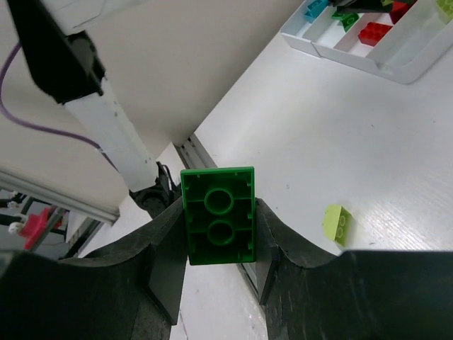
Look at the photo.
<question>Pick the item nearer the photo's right edge: the green lego at (217,195) or the yellow-green lego at (337,219)?</question>
<answer>the yellow-green lego</answer>
<question>Suppose each object is pasted where the other one was. Is the yellow-green lego at (337,219) now to the left or right of the green lego at (217,195)?</question>
<answer>left</answer>
<question>If air were blown at the white tray at (415,42) from the outside inward toward the photo's middle, which way would the white tray at (415,42) be pushed, right or left?</question>
<answer>left</answer>
